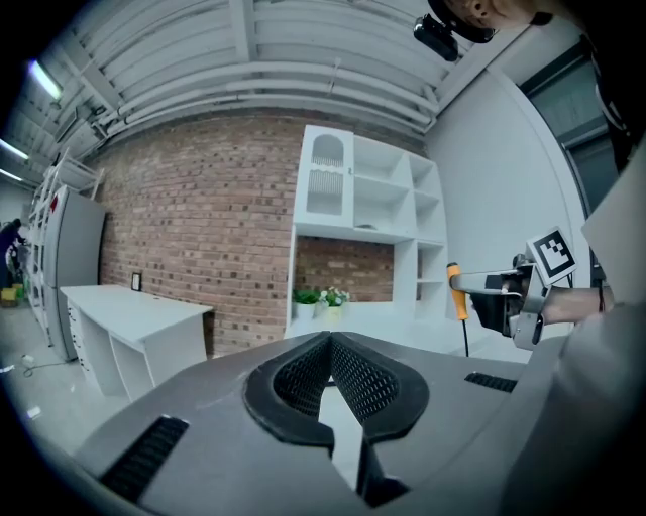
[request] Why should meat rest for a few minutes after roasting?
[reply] Resting lets the juices settle back through the meat, so less runs out when it is carved.
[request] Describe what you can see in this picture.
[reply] A fisheye view past a gripper's black textured fingers shows a room with a brick wall, a white desk, white shelving with plants, and a person at the right beside a second gripper device with a square black-and-white marker and an orange-handled tool.
[request] what is distance of pixel [421, 249] to the camera
[reply] ~104.9 centimeters
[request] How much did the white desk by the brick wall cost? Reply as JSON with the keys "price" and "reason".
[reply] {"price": null, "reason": "The photo doesn't show what the desk cost."}
[request] What's the z-distance of pixel [300, 192] from the camera?
[reply] ~71.7 centimeters
[request] Is distance camera to pixel [283, 143] smaller than 200 centimeters?
[reply] yes
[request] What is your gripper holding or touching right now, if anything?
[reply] Nothing that I can see.
[request] Range to the screwdriver at [455, 293]?
[reply] ~20.3 centimeters
